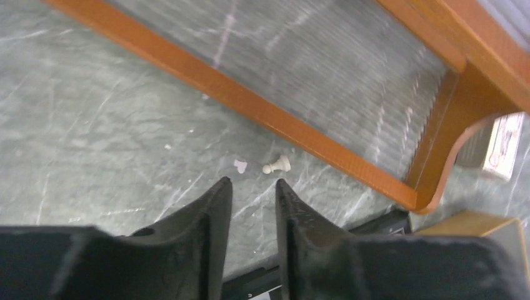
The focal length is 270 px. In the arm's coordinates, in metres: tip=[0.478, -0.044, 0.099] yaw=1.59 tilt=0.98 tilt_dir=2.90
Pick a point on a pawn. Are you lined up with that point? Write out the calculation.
Pawn: pixel (282, 165)
Spot straight below the gripper: (220, 175)
Gap right in the picture ≈ 0.057 m
Gap up in the picture ≈ 0.009 m
Picture right, in the arm's axes = (cos(yaw), sin(yaw)) = (cos(1.59), sin(1.59)) = (-0.019, 1.000)
Picture up, in the arm's axes = (-sin(yaw), cos(yaw)) = (-1.000, -0.019)
Move = gap right · picture right + gap up · picture up = 0.057 · (-0.019, 1.000) + 0.009 · (-1.000, -0.019) = (-0.010, 0.057) m
Target = tip + move = (0.478, -0.044) + (-0.010, 0.057) = (0.468, 0.013) m
Length of the move = √((-0.010)² + 0.057²) = 0.058 m
Lined up (within 0.02 m)? 0.058 ≥ 0.02, so no
